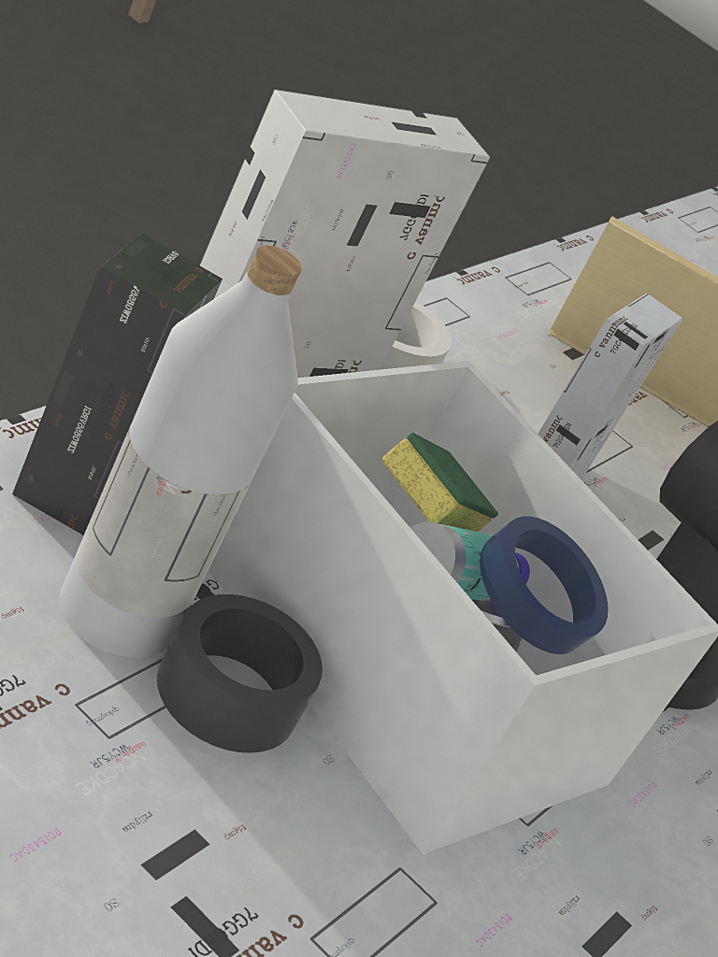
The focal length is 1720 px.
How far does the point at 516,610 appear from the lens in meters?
1.175

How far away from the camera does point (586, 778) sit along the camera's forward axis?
1262 millimetres

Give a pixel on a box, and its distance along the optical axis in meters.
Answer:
(107,376), 1.202 meters

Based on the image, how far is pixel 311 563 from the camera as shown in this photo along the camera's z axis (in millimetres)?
1216

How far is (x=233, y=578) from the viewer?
1284mm

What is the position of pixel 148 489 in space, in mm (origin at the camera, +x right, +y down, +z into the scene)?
(-137, 7, 1115)

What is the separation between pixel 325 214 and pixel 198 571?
0.345 m

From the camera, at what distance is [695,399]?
1.794 meters

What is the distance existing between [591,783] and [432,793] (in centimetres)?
17.4

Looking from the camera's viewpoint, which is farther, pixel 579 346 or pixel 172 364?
pixel 579 346

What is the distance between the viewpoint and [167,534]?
1130 mm

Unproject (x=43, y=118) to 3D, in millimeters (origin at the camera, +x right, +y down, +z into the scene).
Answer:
(-647, -739, 3531)

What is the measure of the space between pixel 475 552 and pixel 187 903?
31.7 cm

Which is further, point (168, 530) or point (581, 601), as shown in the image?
point (581, 601)

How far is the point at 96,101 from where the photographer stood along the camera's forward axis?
3685 mm

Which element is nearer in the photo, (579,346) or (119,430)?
(119,430)

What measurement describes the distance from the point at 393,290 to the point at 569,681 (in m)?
0.471

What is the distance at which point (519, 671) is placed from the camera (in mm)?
1083
